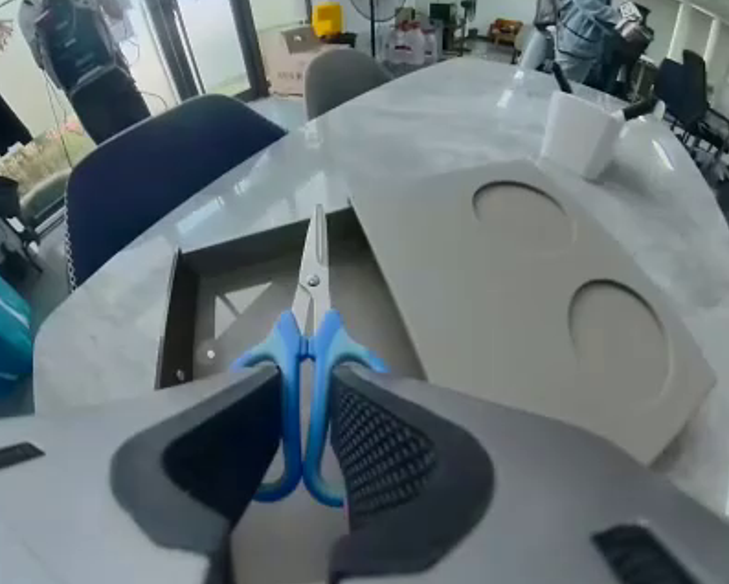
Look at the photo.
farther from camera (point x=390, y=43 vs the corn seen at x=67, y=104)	Not found
pixel of the marble worktop	x=441, y=136
the shallow grey open box seen at x=171, y=320 depth	16 cm
